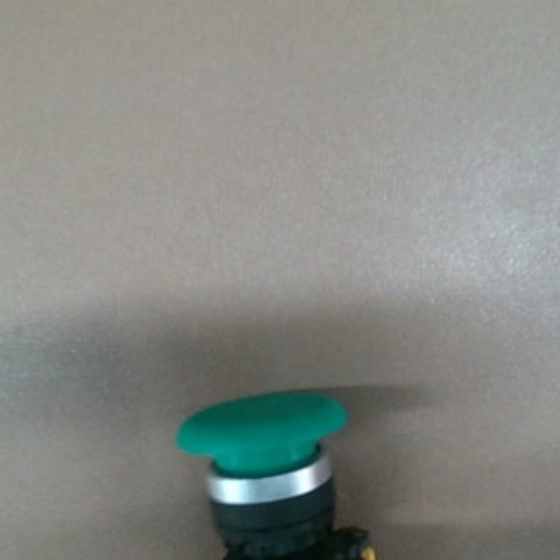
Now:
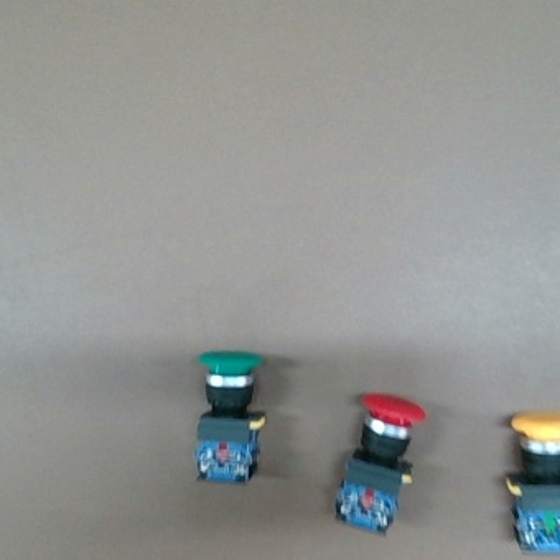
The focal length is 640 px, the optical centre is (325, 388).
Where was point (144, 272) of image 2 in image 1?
out of view
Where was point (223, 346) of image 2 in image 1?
[228, 390]
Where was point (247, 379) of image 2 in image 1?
[318, 470]
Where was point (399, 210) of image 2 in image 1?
out of view
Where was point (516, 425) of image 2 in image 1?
out of view
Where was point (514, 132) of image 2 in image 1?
out of view
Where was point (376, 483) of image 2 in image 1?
out of view
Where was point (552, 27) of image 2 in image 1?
out of view
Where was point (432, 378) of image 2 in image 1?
out of view
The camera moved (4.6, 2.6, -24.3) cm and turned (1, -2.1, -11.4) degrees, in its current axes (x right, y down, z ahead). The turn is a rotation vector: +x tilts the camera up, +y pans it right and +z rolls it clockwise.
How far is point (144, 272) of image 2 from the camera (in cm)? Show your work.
In image 1: out of view, so can't triangulate
Depth ≈ 40.7 cm
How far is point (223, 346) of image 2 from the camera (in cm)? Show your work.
In image 1: (228, 390)
Lens distortion: small
With the camera's turn undone = (228, 390) rotated by (-1, 2.1, 11.4) degrees = (252, 384)
Parallax in y = 384 − 346 = 38 px
Pixels from centre = 384 − 388 = -4 px
Depth = (focal length × move down − pixels from centre × move ahead) / parallax = (640 × 2.6 − (-4) × (-24.3)) / 38 = (1664 − 97.2) / 38 = 1566.8 / 38 = 41.2 cm
